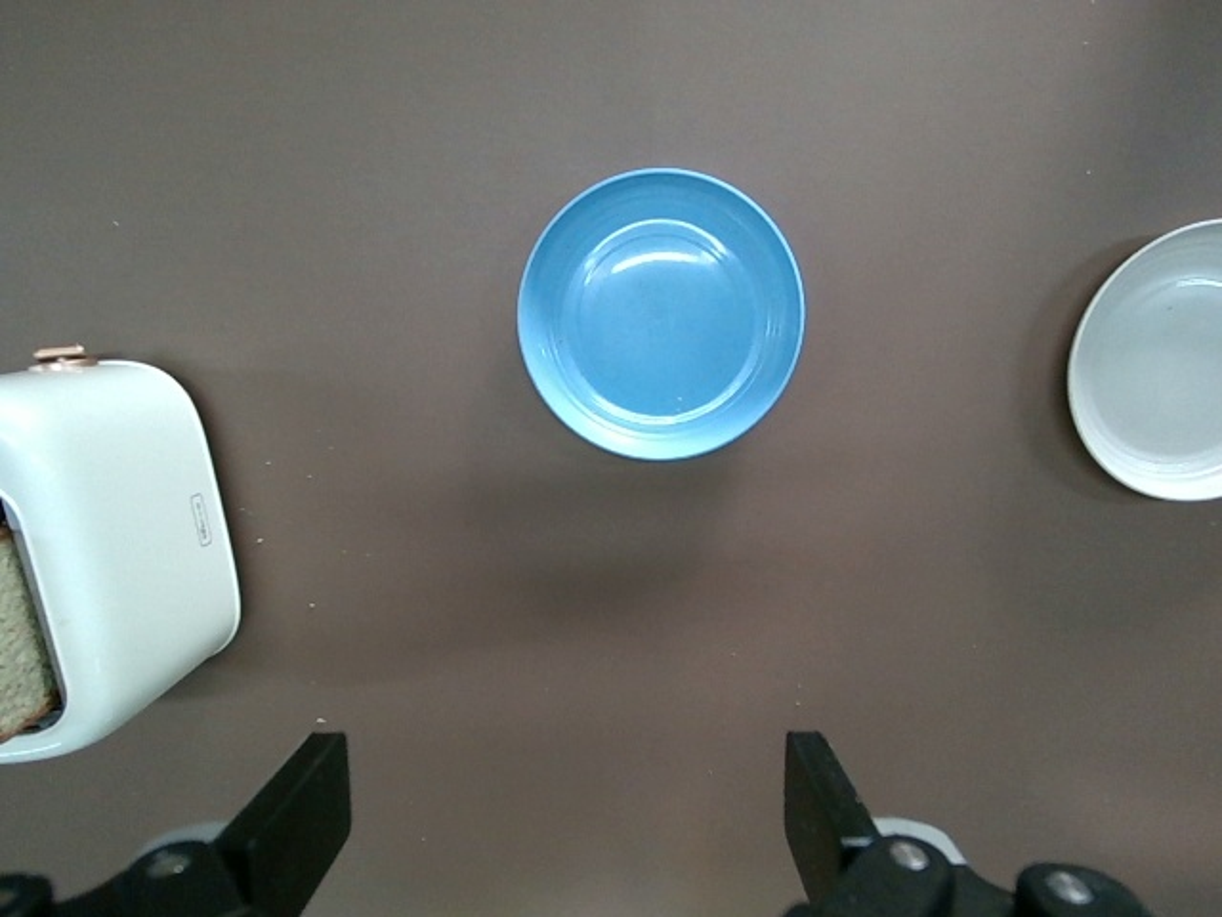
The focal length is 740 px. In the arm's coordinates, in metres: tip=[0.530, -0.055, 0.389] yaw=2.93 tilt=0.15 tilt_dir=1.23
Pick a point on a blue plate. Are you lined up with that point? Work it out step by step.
Blue plate: pixel (659, 300)
Where the gripper would land: (612, 427)
Gap right in the image ≈ 0.035 m
Gap up in the image ≈ 0.088 m
Image right, in the arm's axes = (cos(yaw), sin(yaw)) = (cos(2.93), sin(2.93)) = (-0.978, 0.210)
Image up, in the arm's axes = (-sin(yaw), cos(yaw)) = (-0.210, -0.978)
Move = gap right * image right + gap up * image up = 0.035 * (-0.978, 0.210) + 0.088 * (-0.210, -0.978) = (-0.053, -0.079) m
New position = tip + move = (0.530, -0.055) + (-0.053, -0.079) = (0.477, -0.134) m
Length of the move = sqrt((-0.053)^2 + (-0.079)^2) = 0.095 m
Lined up (within 0.02 m)? 0.095 >= 0.02, so no
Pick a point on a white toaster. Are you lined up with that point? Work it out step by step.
White toaster: pixel (107, 478)
Where the gripper would land: (612, 427)
Gap right in the image ≈ -0.301 m
Gap up in the image ≈ -0.005 m
Image right, in the arm's axes = (cos(yaw), sin(yaw)) = (cos(2.93), sin(2.93)) = (-0.978, 0.210)
Image up, in the arm's axes = (-sin(yaw), cos(yaw)) = (-0.210, -0.978)
Move = gap right * image right + gap up * image up = -0.301 * (-0.978, 0.210) + (-0.005) * (-0.210, -0.978) = (0.295, -0.058) m
New position = tip + move = (0.530, -0.055) + (0.295, -0.058) = (0.825, -0.113) m
Length of the move = sqrt(0.295^2 + (-0.058)^2) = 0.301 m
Lined up (within 0.02 m)? 0.301 >= 0.02, so no
